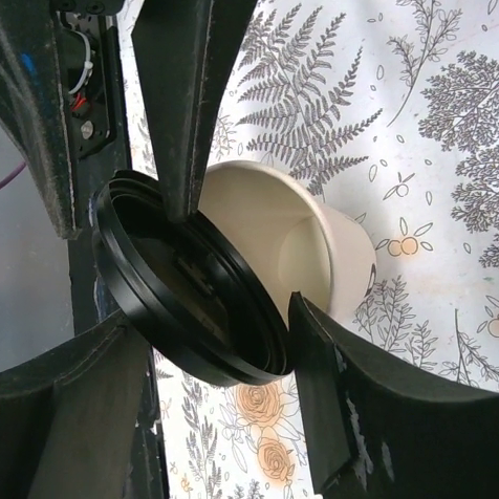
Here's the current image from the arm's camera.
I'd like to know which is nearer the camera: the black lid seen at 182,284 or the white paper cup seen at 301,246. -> black lid
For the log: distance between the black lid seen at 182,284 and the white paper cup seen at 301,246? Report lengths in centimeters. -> 11.5
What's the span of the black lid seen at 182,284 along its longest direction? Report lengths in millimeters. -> 79
